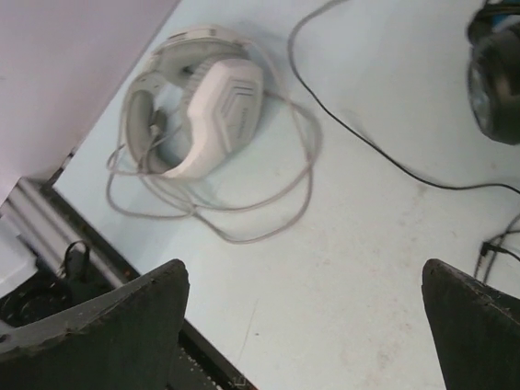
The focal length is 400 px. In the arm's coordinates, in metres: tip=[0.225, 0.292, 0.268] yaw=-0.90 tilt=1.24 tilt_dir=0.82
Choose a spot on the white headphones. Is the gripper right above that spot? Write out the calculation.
White headphones: at (200, 62)
Where the gripper would land: (412, 320)
Offset right in the picture ≈ -0.205 m
Offset up in the picture ≈ 0.297 m
Picture right, in the arm's axes = (cos(yaw), sin(yaw)) = (cos(-0.90), sin(-0.90)) = (0.622, -0.783)
Picture up, in the arm's axes = (-sin(yaw), cos(yaw)) = (0.783, 0.622)
Move = offset right × picture right + offset up × picture up = -0.205 × (0.622, -0.783) + 0.297 × (0.783, 0.622) = (0.105, 0.345) m
Goal = tip + move = (0.225, 0.292) + (0.105, 0.345) = (0.330, 0.637) m
Distance to move = √(0.105² + 0.345²) = 0.361 m
Lined up (within 0.02 m)? 0.361 ≥ 0.02, so no
